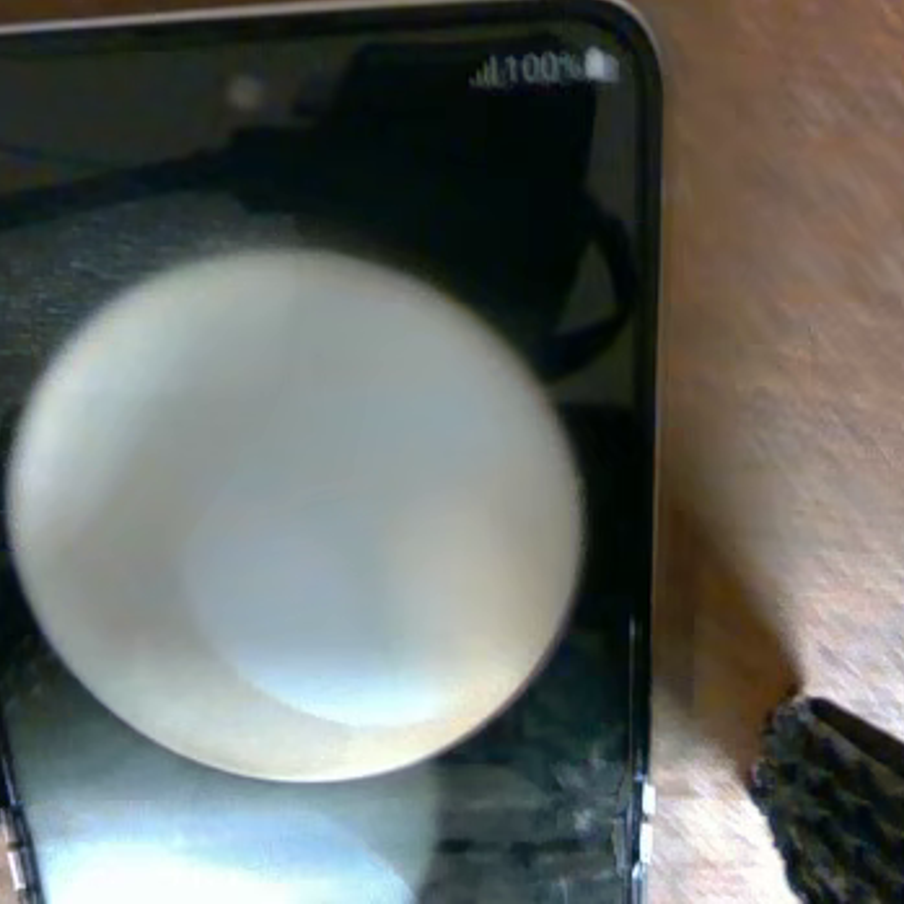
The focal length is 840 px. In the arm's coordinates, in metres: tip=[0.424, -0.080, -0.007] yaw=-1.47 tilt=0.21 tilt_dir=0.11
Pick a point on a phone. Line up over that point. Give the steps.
Phone: pixel (418, 130)
Going straight down, the gripper lands at: (396, 736)
Offset right in the picture ≈ 0.000 m
Offset up in the picture ≈ 0.064 m
Picture right, in the arm's axes = (cos(yaw), sin(yaw)) = (cos(-1.47), sin(-1.47)) = (0.101, -0.995)
Picture up, in the arm's axes = (-sin(yaw), cos(yaw)) = (0.995, 0.101)
Move = offset right · picture right + offset up · picture up = 0.000 · (0.101, -0.995) + 0.064 · (0.995, 0.101) = (0.064, 0.006) m
Goal = tip + move = (0.424, -0.080) + (0.064, 0.006) = (0.488, -0.074) m
Length of the move = √(0.064² + 0.006²) = 0.064 m
Lined up before moving (within 0.02 m)? 0.064 ≥ 0.02, so no
